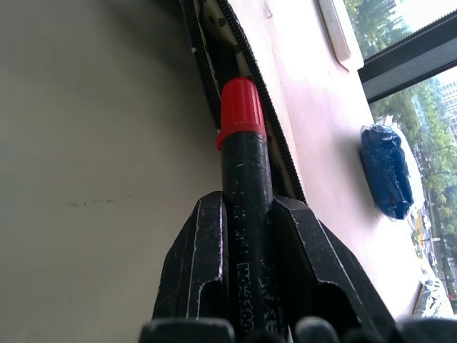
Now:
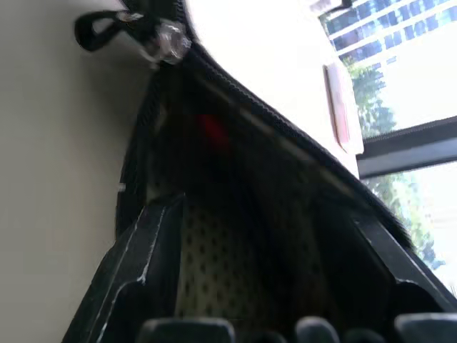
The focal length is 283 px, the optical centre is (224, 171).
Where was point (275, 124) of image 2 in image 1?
moved
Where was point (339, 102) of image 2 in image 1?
[332, 20]
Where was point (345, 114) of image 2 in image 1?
[339, 30]
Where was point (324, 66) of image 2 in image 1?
out of view
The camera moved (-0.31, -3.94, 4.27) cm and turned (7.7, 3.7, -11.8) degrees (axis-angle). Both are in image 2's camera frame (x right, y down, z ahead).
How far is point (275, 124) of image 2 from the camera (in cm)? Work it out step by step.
Match in image 1: it moved, so can't triangulate
Depth by eye ≈ 9.4 cm
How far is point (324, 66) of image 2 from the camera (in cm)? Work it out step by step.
Match in image 1: out of view, so can't triangulate
Depth by eye ≈ 60.7 cm
